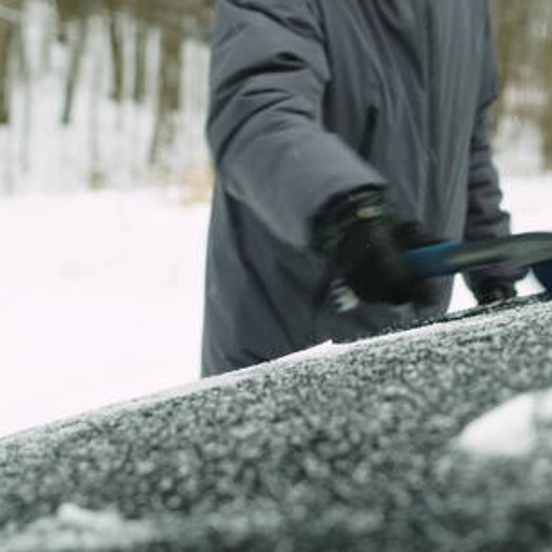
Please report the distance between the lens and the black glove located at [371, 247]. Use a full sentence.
The camera's distance to the black glove located at [371, 247] comes out to 1.78m.
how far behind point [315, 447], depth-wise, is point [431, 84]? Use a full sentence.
The additional distance from the camera to point [431, 84], beyond point [315, 447], is 0.98m.
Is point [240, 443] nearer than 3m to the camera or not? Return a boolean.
true
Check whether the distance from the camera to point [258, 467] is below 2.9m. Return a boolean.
true
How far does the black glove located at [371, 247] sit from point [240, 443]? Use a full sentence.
The distance separating point [240, 443] and the black glove located at [371, 247] is roughly 0.45m.
